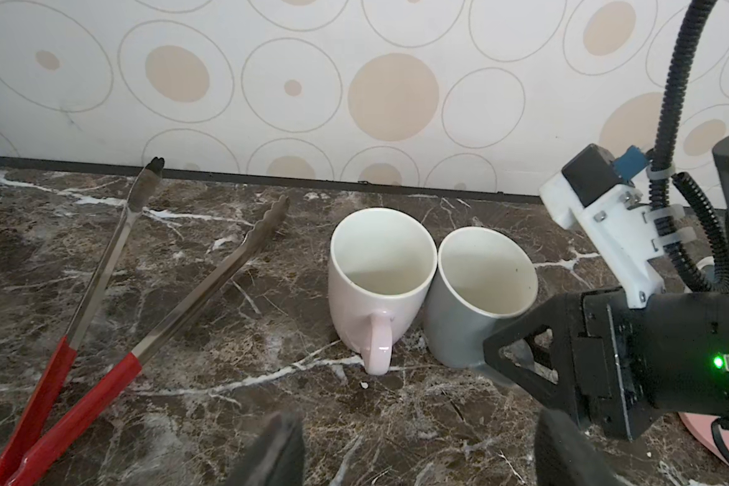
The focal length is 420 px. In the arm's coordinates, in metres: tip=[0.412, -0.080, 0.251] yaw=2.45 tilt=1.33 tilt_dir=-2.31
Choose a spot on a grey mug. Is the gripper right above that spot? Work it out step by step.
Grey mug: at (473, 330)
Spot straight below the gripper: below the picture
Offset right in the picture ~ 0.077 m
Offset up in the picture ~ 0.139 m
Picture right, in the arm's axes = (cos(yaw), sin(yaw)) = (cos(2.45), sin(2.45)) = (-0.770, 0.638)
Picture up, in the arm's axes = (-sin(yaw), cos(yaw)) = (-0.638, -0.770)
Move = offset right * picture right + offset up * picture up = 0.077 * (-0.770, 0.638) + 0.139 * (-0.638, -0.770) = (-0.148, -0.058) m
Goal = tip + move = (0.412, -0.080) + (-0.148, -0.058) = (0.264, -0.138) m
Distance to move = sqrt((-0.148)**2 + (-0.058)**2) = 0.159 m
Lined up (within 0.02 m)? 0.159 >= 0.02, so no
